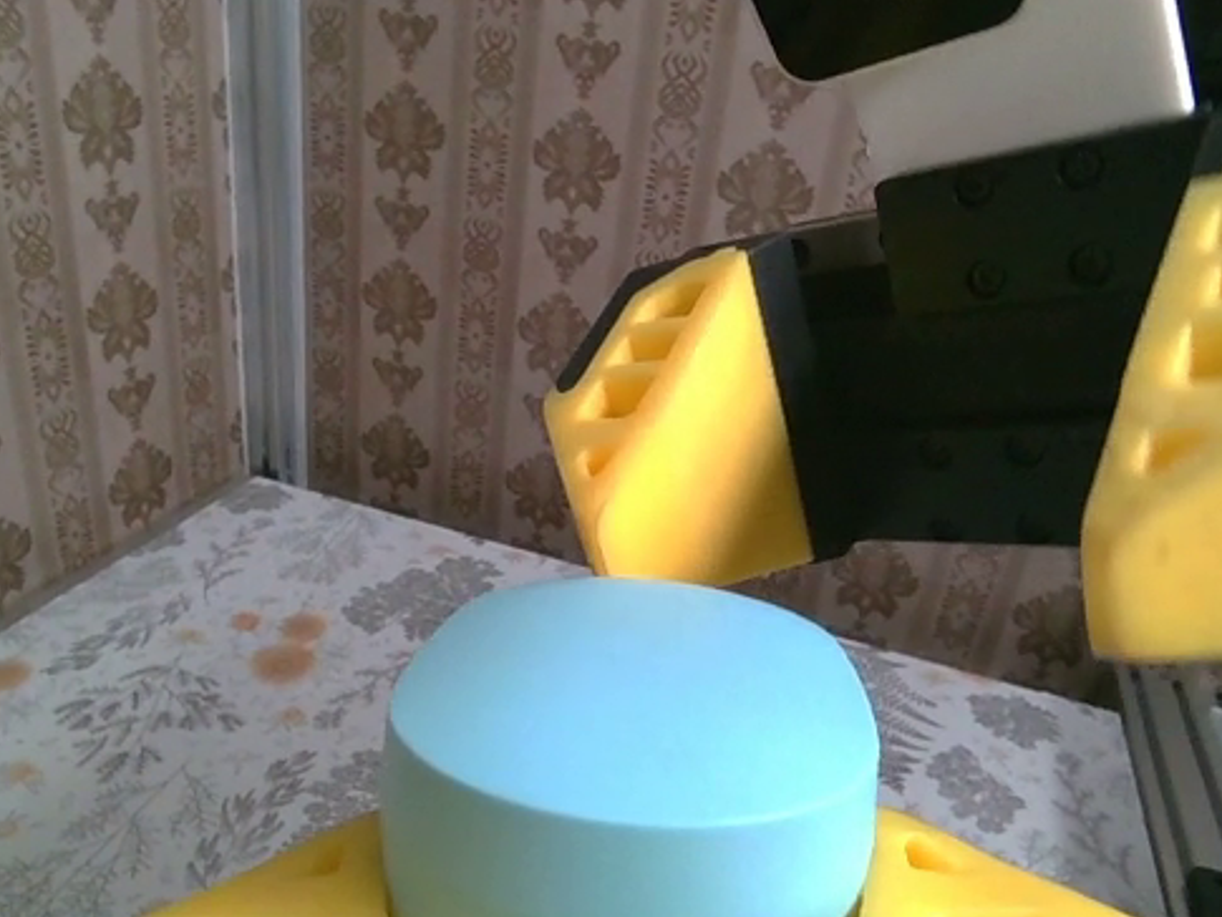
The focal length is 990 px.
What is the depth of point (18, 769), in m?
0.517
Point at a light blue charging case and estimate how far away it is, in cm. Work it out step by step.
Position in the image: (631, 767)
Opposite edges: (384, 819), (869, 854)
Apparent size = √((869 − 384)² + (854 − 819)²) = 486 px
Actual size ≈ 3.6 cm
Distance = focal length × actual size / apparent size = 990 × 3.6 / 486 = 7.3 cm
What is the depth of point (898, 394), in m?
0.179
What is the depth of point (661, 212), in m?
0.712
